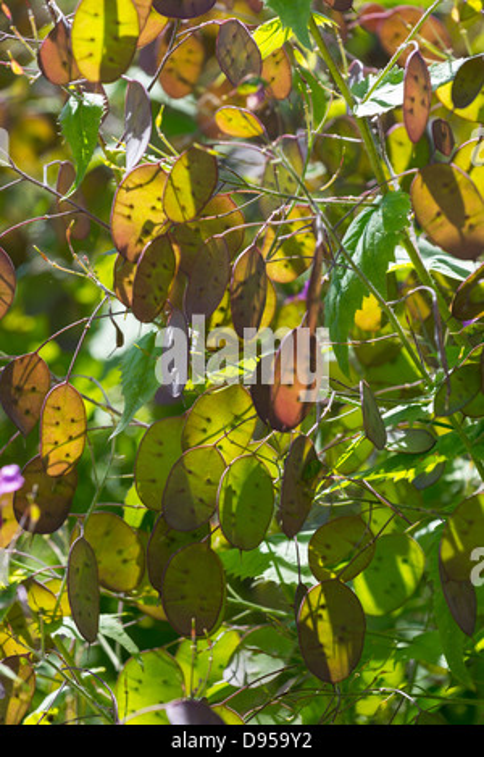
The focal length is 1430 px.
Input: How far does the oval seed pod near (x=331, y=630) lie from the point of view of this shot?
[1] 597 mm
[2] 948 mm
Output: [1]
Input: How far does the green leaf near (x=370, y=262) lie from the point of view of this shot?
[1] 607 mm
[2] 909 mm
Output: [1]
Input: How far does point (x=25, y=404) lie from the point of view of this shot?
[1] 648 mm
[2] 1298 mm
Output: [1]
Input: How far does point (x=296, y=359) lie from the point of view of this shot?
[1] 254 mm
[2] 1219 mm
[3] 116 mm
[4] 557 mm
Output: [4]
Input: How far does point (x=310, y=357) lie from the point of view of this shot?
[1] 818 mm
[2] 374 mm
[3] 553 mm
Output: [3]
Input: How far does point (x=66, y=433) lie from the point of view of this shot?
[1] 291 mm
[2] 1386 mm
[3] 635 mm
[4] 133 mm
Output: [3]
